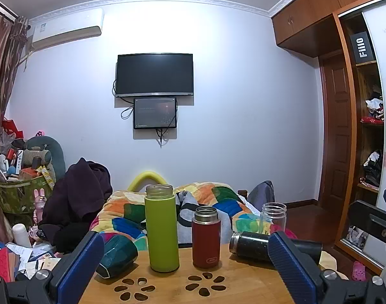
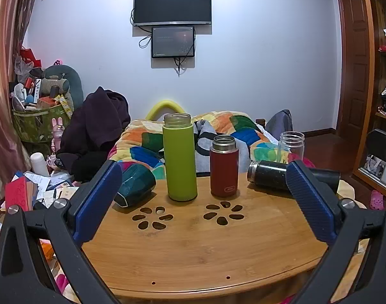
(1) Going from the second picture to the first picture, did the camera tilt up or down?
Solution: Up
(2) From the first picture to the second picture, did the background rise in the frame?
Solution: Yes
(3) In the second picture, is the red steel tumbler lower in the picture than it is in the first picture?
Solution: No
